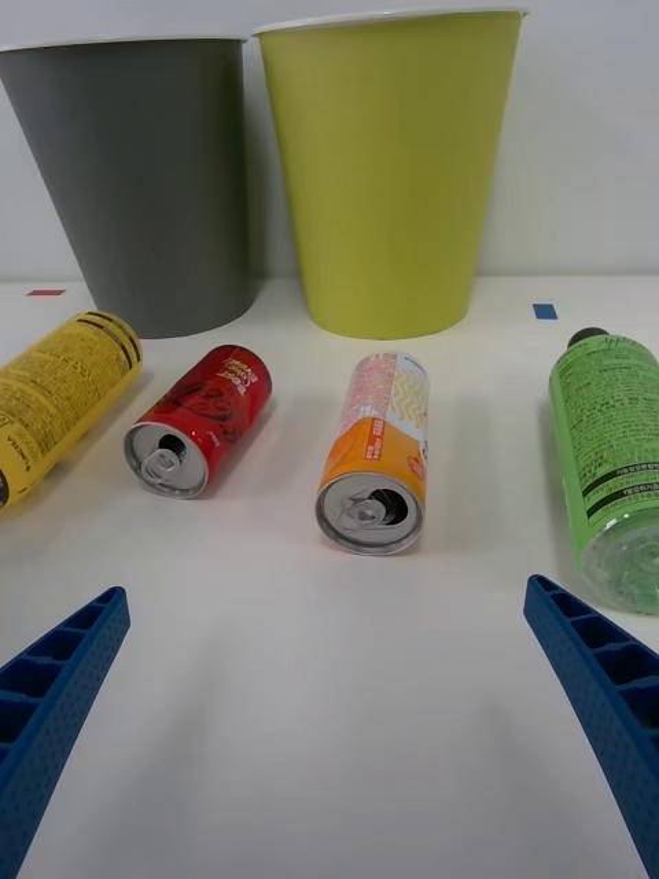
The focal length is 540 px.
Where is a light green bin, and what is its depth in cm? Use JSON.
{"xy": [393, 164], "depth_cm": 38.2}
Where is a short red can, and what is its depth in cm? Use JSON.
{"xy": [203, 418], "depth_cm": 30.5}
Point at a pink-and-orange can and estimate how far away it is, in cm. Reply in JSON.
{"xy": [380, 449], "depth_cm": 25.8}
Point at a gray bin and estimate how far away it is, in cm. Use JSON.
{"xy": [146, 179], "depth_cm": 41.4}
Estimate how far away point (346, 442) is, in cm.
27.2
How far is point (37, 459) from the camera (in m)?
0.305
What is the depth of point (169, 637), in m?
0.238
